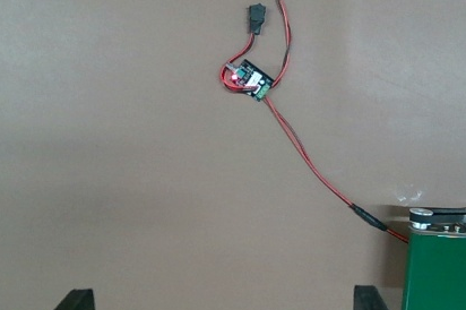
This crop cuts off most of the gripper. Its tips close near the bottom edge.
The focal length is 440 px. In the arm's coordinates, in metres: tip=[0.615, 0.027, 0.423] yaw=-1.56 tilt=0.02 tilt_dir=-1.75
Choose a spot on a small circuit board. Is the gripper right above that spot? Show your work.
Small circuit board: at (249, 76)
Where the gripper would land: (242, 148)
Error right in the picture ≈ 0.012 m
Error up in the picture ≈ 0.097 m
Picture right, in the arm's axes = (cos(yaw), sin(yaw)) = (cos(-1.56), sin(-1.56)) = (0.011, -1.000)
Picture up, in the arm's axes = (-sin(yaw), cos(yaw)) = (1.000, 0.011)
Move = error right × picture right + error up × picture up = 0.012 × (0.011, -1.000) + 0.097 × (1.000, 0.011) = (0.097, -0.011) m
New position = tip + move = (0.615, 0.027) + (0.097, -0.011) = (0.712, 0.016) m
Length of the move = √(0.097² + (-0.011)²) = 0.098 m
Lined up (within 0.02 m)? 0.098 ≥ 0.02, so no
